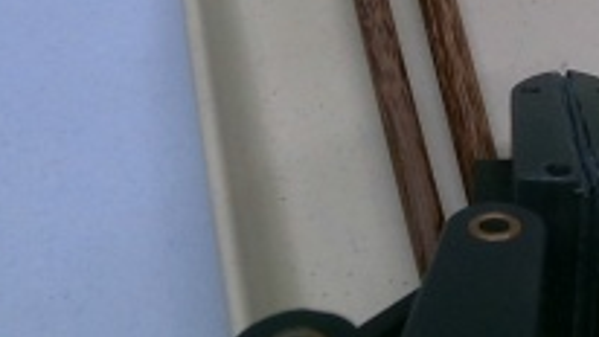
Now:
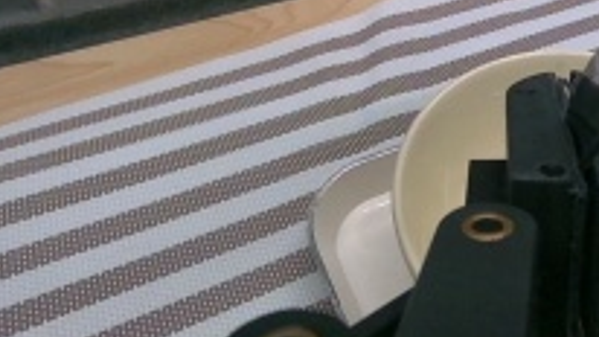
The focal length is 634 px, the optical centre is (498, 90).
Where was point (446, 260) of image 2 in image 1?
on the gripper
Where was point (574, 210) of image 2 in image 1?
on the gripper
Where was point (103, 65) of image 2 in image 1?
out of view
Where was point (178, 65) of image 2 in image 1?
out of view
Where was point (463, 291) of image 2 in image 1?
on the gripper
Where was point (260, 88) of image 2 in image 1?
out of view
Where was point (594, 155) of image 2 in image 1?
on the gripper
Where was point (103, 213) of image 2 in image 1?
out of view
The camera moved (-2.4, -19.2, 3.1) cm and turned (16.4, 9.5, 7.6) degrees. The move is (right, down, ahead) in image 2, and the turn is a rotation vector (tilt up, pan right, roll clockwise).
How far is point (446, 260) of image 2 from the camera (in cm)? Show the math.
Match in image 1: it moves with the camera, so can't triangulate
Depth by eye ≈ 6.7 cm
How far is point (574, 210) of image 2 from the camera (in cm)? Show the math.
Match in image 1: it moves with the camera, so can't triangulate
Depth by eye ≈ 8.1 cm
